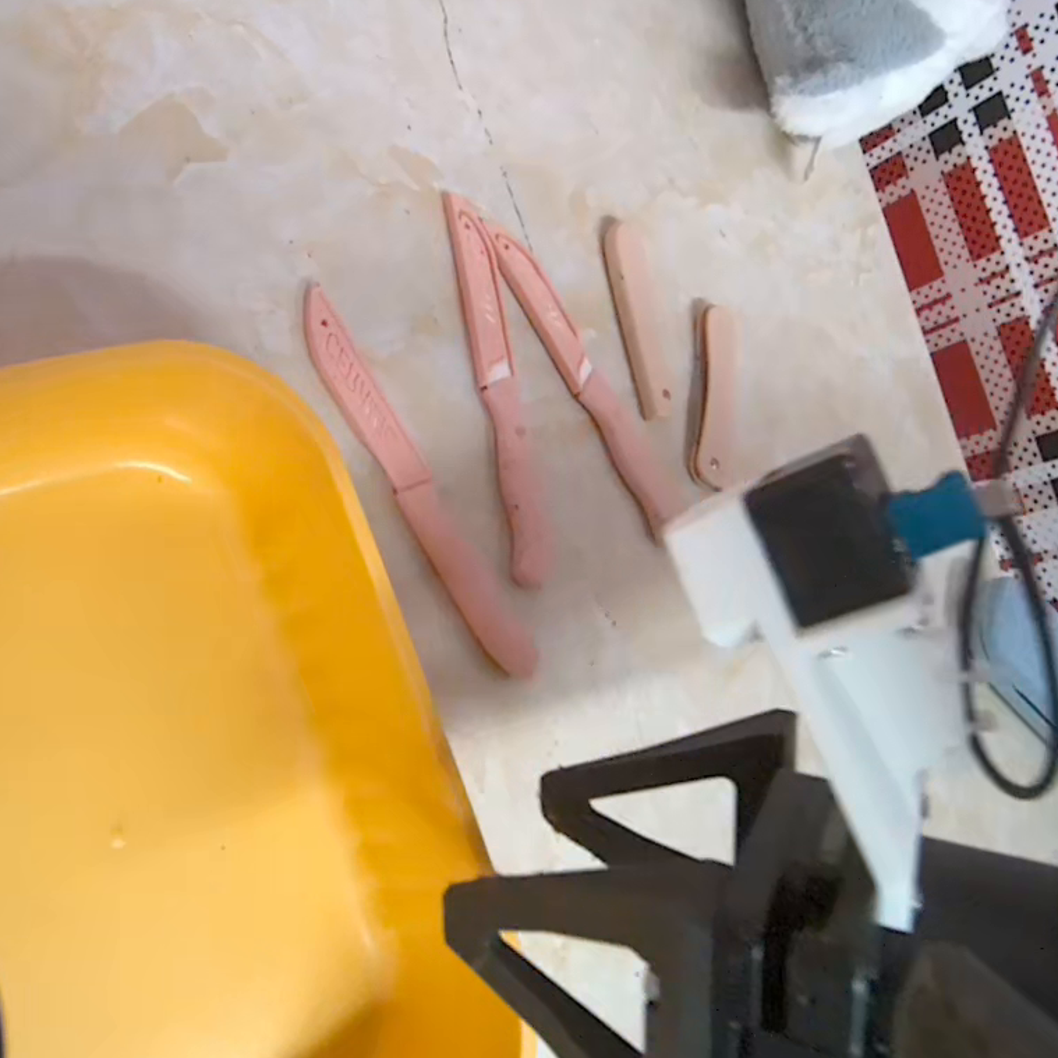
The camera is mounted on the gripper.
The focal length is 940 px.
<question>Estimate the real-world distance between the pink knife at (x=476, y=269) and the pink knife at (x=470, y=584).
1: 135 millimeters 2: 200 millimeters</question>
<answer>1: 135 millimeters</answer>
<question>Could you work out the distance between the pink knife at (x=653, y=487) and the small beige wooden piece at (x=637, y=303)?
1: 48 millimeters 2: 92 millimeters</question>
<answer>2: 92 millimeters</answer>
